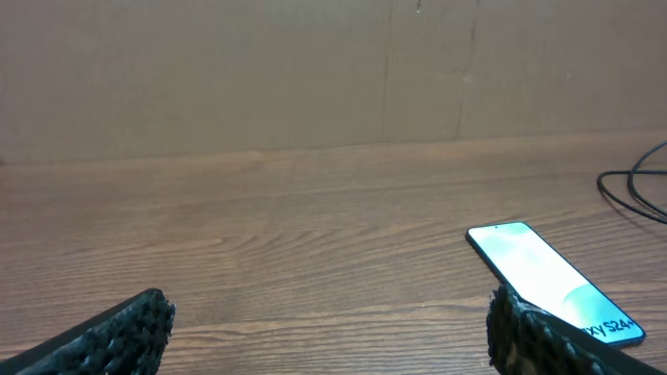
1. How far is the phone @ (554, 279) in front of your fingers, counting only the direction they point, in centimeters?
approx. 17.6 cm
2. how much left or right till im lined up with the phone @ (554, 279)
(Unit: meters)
right 0.208 m
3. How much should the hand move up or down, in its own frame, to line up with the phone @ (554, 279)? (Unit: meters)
down 0.145 m
